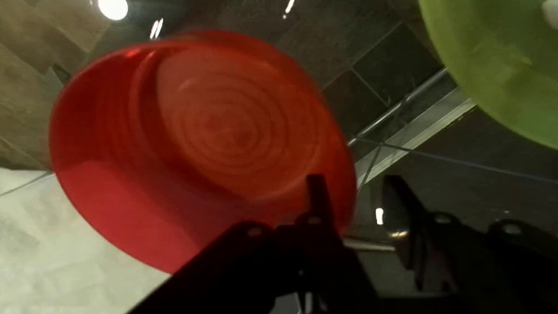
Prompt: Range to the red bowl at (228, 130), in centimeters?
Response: 19.6cm.

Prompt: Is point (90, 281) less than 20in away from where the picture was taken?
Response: Yes.

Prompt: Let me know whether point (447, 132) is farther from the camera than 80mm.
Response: Yes.

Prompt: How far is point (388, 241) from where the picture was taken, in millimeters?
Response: 231mm.

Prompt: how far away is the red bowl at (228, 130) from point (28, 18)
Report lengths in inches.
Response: 4.0in.

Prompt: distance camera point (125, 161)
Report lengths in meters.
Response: 0.198m.

